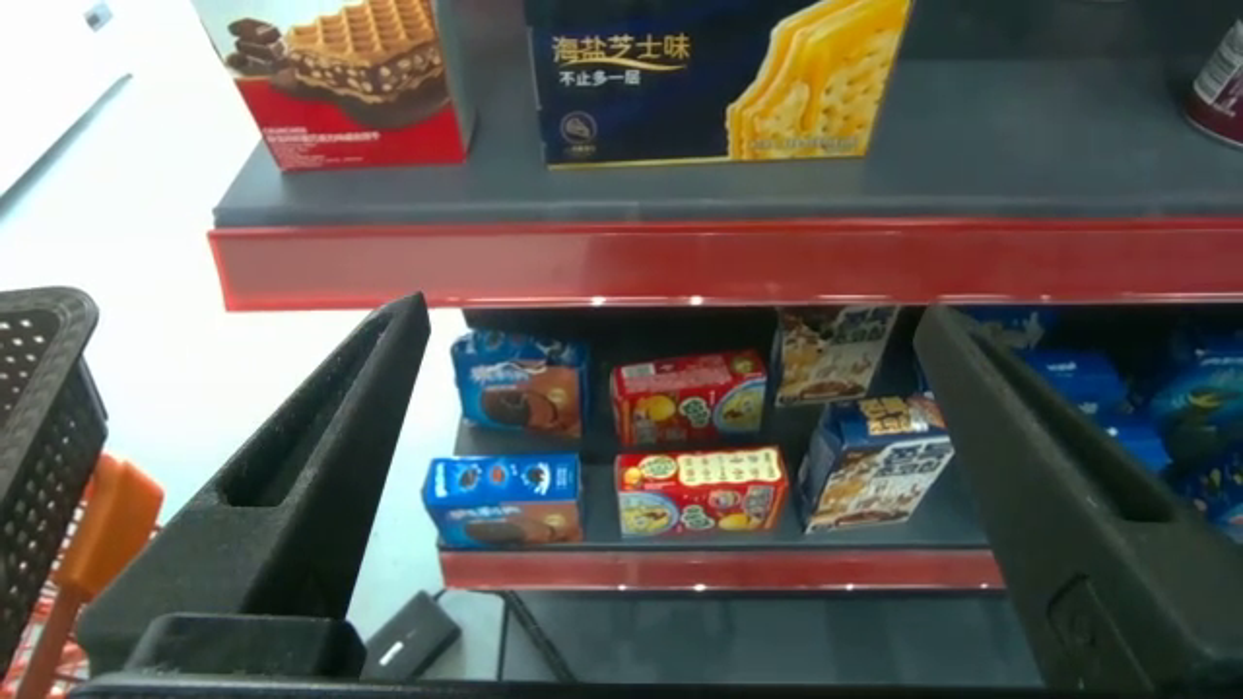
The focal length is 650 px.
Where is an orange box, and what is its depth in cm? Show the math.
Pixel: (688, 492)
Edges: (619, 497), (786, 487)
Span in the image = sqrt((786 - 619)**2 + (497 - 487)**2) = 167 px
Actual span ~ 14.6 cm
Distance from the camera = focal length * actual span / span in the image = 650 * 14.6 / 167 = 56.8 cm
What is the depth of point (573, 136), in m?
0.302
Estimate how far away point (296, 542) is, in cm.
7.7
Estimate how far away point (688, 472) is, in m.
0.569
